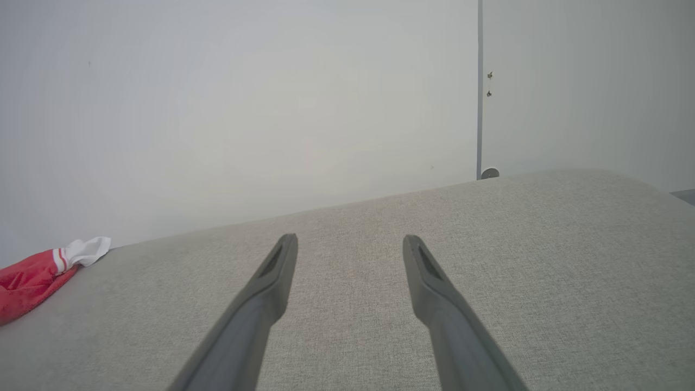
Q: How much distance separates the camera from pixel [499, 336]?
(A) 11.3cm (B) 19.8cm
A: B
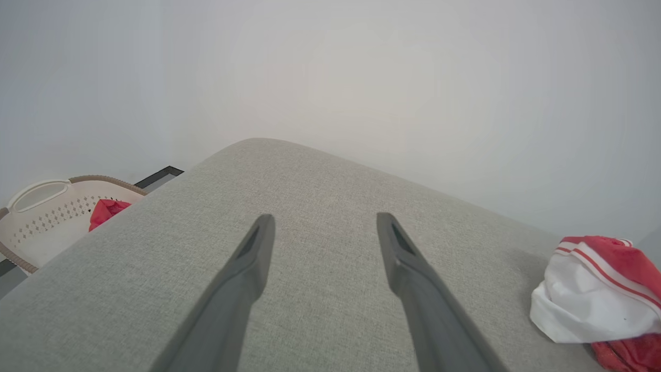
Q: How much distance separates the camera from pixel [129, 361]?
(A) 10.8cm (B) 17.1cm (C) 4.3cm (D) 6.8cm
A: B
